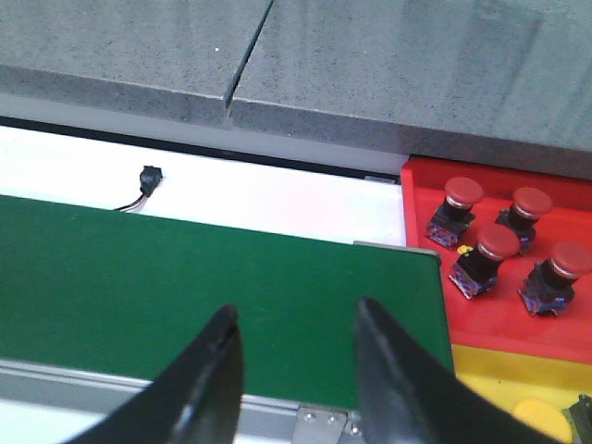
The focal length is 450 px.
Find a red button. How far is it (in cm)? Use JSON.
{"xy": [463, 190], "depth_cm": 45.7}
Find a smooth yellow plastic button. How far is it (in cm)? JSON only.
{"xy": [531, 411], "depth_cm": 30.9}
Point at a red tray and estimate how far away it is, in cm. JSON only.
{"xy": [494, 321], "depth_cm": 44.3}
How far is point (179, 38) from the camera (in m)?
0.604
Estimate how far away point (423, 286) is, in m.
0.384
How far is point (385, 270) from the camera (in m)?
0.392
